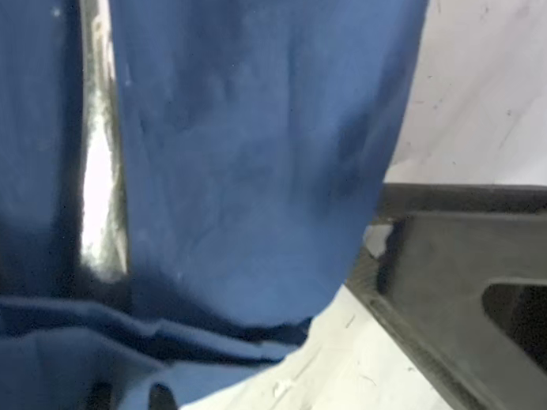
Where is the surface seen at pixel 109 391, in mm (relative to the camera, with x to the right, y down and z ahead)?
(-29, 29, 93)

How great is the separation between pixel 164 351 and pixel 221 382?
0.023 meters

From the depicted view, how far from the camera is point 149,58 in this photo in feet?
0.295

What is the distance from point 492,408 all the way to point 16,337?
0.082 metres

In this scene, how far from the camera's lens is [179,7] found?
3.53 inches

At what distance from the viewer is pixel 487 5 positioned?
18.7 cm

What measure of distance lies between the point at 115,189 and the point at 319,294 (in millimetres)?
63

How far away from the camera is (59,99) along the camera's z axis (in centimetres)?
8.1

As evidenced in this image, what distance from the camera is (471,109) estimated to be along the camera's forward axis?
0.202m

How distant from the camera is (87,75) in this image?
8.2 centimetres

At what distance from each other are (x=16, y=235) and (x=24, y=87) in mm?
24

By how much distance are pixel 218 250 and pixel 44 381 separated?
43mm

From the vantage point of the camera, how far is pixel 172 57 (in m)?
0.093

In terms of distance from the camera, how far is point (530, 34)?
21.7cm

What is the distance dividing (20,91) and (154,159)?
0.097 ft

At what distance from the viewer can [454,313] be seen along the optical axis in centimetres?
10.8

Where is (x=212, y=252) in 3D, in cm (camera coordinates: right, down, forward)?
(-1.4, 0.9, 11.6)

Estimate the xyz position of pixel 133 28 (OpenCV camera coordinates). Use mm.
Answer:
(-24, -28, 86)
